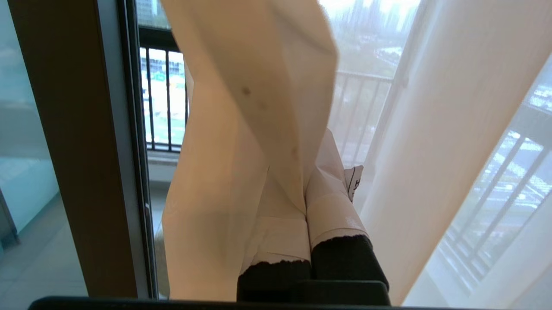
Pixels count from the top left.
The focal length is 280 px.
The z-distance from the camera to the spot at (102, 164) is 0.414 meters.
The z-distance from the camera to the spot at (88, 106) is 0.371 meters.
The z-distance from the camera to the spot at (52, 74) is 0.342 meters.
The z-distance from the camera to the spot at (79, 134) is 0.386 meters.
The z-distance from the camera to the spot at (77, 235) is 0.465 meters.
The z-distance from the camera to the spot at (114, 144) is 0.404 meters.
